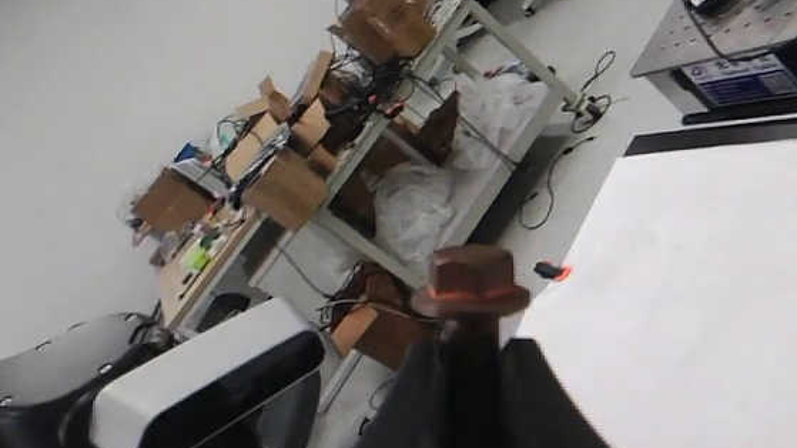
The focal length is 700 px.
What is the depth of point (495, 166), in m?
2.542
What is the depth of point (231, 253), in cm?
246.0
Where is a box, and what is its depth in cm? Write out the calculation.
Location: (173, 203)
Edge pixels: (155, 227), (191, 183)
Size in the image = √((191 − 155)² + (227 − 183)²) = 57 px
Real size ≈ 25.4 cm
Depth = focal length × real size ÷ size in the image = 700 × 25.4 ÷ 57 = 311.9 cm
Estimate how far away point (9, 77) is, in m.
3.423
